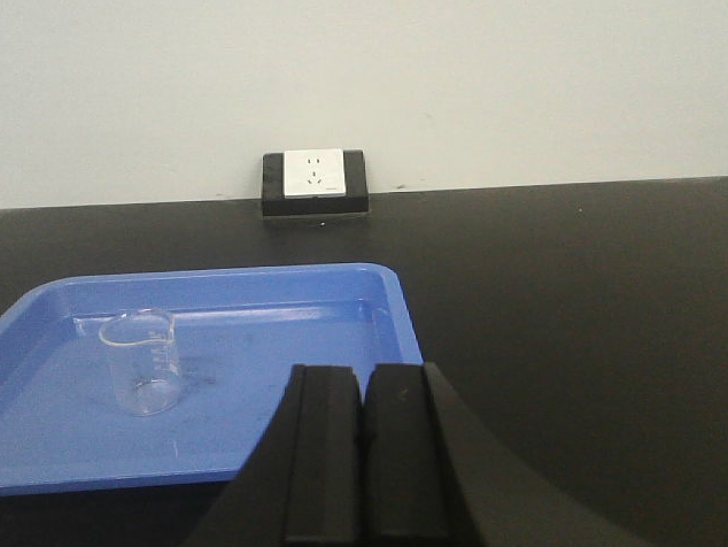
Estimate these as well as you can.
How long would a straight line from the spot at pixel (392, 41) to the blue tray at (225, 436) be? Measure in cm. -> 60.5 cm
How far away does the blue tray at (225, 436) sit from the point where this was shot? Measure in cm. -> 38.9 cm
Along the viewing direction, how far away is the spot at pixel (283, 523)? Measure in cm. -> 7.4 cm
